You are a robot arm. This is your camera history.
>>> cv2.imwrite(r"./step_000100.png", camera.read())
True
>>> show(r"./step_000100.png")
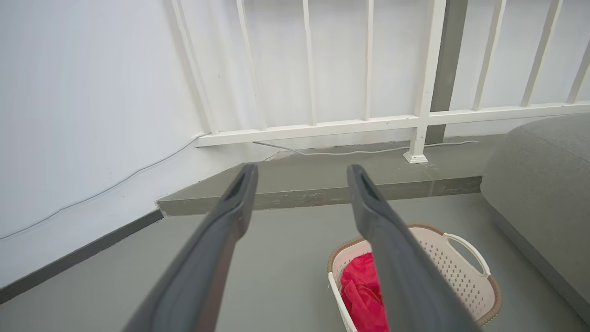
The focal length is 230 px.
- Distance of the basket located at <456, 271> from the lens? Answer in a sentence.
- I'd say 46.1 cm.
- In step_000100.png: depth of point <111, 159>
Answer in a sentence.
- I'd estimate 71.3 cm.
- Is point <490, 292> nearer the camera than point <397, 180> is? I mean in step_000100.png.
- yes
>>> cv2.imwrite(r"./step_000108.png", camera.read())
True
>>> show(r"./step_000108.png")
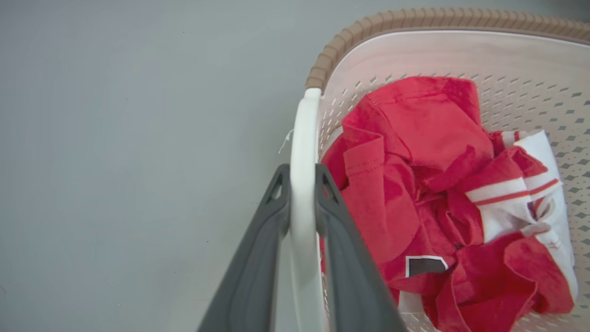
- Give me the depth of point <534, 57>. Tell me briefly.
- 15.2 cm.
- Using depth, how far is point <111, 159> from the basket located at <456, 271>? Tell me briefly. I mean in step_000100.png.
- Somewhere around 99.9 cm.
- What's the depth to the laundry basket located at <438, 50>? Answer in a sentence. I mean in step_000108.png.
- It's roughly 15.3 cm from the lens.
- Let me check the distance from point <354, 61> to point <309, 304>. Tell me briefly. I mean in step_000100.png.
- roughly 75.6 cm
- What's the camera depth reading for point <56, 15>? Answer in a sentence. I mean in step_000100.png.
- That's 52.5 cm.
